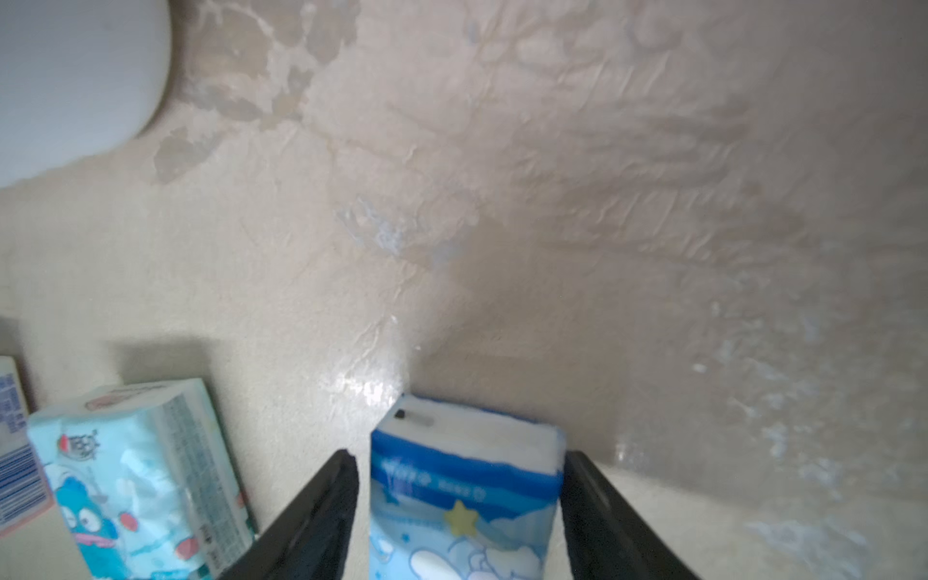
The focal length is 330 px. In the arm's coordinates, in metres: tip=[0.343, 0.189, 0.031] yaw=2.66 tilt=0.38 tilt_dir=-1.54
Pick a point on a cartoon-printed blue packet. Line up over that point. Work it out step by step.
Cartoon-printed blue packet: at (465, 468)
Going straight down, the gripper lands at: (460, 472)
Gap right in the image ≈ 0.003 m
Gap up in the image ≈ 0.009 m
Image right, in the arm's axes = (cos(yaw), sin(yaw)) = (cos(2.66), sin(2.66)) = (-0.886, 0.463)
Image up, in the arm's axes = (-sin(yaw), cos(yaw)) = (-0.463, -0.886)
Move = gap right × image right + gap up × image up = 0.003 × (-0.886, 0.463) + 0.009 × (-0.463, -0.886) = (-0.007, -0.007) m
New position = tip + move = (0.343, 0.189) + (-0.007, -0.007) = (0.336, 0.182) m
Distance to move = √((-0.007)² + (-0.007)²) = 0.010 m
Lined up before the move (within 0.02 m)? 0.010 < 0.02, so yes
